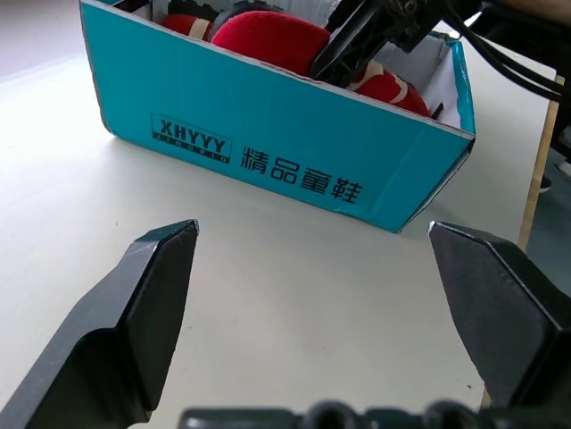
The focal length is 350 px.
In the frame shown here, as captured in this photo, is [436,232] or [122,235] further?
[122,235]

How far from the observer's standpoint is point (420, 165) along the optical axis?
0.633 feet

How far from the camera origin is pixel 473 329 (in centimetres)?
8.0

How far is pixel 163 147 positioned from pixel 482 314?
0.689 ft

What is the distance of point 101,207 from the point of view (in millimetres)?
204

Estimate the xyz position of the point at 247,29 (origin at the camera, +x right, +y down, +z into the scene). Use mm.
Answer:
(-23, -114, 212)

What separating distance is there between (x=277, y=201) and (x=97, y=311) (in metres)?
0.18

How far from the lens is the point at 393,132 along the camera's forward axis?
0.601 ft

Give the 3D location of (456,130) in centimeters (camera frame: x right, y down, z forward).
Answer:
(8.6, -4.3, 17.6)

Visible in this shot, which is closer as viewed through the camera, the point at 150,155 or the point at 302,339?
the point at 302,339

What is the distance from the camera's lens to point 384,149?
192mm

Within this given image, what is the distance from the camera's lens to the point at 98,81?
208 mm

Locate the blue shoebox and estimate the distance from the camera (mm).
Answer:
[267,161], 218 mm

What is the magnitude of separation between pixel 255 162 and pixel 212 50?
0.07m

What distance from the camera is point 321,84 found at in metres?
0.18

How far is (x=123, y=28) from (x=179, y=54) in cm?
3.2

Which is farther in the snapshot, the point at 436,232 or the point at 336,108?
the point at 336,108

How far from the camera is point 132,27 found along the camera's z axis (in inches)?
6.99
